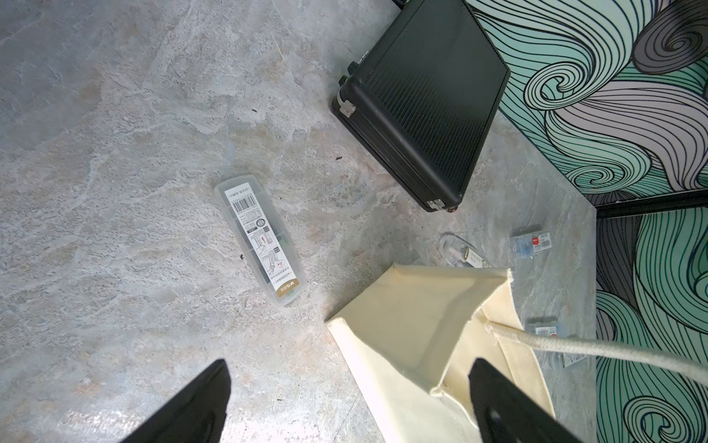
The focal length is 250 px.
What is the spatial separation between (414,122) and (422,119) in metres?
0.02

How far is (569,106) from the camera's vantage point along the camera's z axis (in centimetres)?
53.7

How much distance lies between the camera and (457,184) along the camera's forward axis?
33.5 centimetres

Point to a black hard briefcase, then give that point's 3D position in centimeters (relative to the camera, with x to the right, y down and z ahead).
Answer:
[421, 99], at (9.4, -15.6, 32.5)

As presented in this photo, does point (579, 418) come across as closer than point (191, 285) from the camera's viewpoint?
No

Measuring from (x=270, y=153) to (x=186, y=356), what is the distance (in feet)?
0.68

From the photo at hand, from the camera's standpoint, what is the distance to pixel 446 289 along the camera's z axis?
0.23 metres

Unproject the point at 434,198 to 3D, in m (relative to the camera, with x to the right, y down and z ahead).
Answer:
(0.119, -0.037, 0.347)

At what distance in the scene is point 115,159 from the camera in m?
0.22

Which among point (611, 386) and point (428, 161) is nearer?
point (428, 161)

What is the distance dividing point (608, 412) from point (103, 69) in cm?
111.3

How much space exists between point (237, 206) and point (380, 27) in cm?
35.1

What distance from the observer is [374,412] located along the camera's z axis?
0.30 metres

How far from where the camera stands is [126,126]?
226 mm

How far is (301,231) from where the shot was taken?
0.959ft

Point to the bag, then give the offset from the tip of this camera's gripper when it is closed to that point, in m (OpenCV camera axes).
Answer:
[402, 325], offset (0.048, 0.034, 0.131)

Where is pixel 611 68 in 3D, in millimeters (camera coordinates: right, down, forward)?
(481, -272, 454)

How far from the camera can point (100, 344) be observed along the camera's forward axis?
0.20 metres

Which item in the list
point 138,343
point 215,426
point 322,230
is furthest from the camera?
point 322,230
